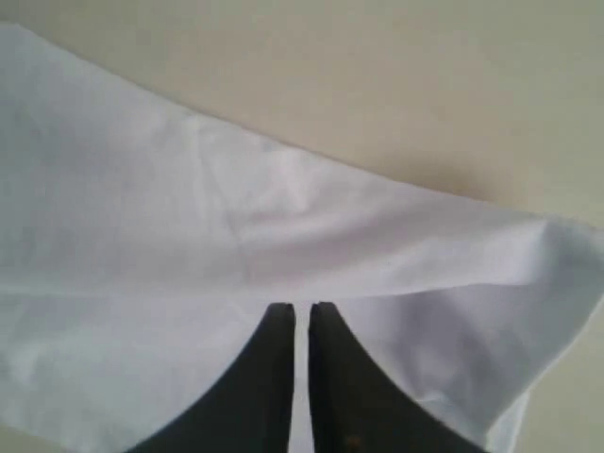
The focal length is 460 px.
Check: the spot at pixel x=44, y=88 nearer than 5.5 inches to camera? no
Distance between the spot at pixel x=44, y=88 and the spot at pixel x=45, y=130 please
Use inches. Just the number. 0.8
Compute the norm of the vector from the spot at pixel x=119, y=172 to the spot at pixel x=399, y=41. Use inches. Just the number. 5.9
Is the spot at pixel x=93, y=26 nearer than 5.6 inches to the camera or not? no
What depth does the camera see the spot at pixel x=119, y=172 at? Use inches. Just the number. 9.4
